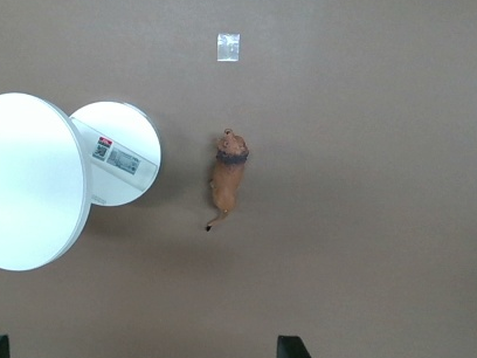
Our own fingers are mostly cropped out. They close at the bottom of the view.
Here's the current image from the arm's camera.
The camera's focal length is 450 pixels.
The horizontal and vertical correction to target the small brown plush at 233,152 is 70 millimetres right and 58 millimetres up.
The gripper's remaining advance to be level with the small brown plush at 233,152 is 301 millimetres.
